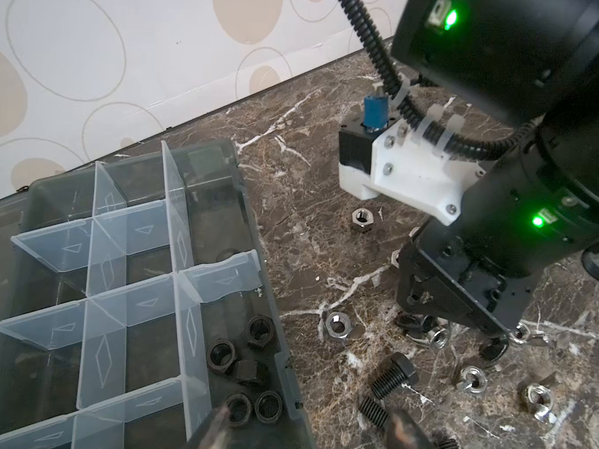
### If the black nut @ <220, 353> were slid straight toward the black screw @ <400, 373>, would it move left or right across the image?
Right

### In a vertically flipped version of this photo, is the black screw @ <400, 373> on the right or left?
Right

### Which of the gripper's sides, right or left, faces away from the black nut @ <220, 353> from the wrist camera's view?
Right

